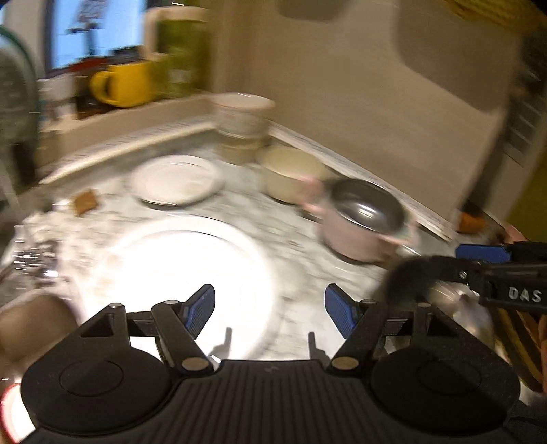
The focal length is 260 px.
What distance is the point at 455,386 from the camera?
41mm

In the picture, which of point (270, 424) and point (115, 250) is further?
point (115, 250)

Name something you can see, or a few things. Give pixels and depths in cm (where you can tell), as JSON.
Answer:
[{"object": "large white plate", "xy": [178, 277], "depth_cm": 28.1}, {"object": "yellow mug", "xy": [126, 83], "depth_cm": 33.2}, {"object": "pink-walled steel bowl", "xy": [365, 218]}, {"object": "smaller white plate", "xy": [178, 182], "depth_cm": 41.7}, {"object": "green jar", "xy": [181, 55], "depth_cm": 37.0}, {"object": "cream bowl", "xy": [291, 170]}]

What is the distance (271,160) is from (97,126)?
31.5 centimetres

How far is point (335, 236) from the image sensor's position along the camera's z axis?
33.0 cm

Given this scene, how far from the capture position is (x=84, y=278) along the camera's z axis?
252 mm

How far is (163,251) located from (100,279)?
0.300 feet

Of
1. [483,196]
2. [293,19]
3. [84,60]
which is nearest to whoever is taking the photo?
[84,60]

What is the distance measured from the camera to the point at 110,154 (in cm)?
37.0

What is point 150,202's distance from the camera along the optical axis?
37.4 centimetres

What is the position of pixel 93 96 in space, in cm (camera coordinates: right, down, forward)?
(-29.8, -22.1, 31.2)

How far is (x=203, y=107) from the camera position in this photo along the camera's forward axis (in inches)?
18.60

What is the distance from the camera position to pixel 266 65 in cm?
45.3

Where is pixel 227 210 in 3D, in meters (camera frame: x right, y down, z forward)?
(-0.067, -0.027, 0.389)

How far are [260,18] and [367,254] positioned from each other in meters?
0.50

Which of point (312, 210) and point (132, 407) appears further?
point (312, 210)

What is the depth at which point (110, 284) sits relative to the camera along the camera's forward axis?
25.6 centimetres

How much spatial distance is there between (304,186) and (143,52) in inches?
13.47
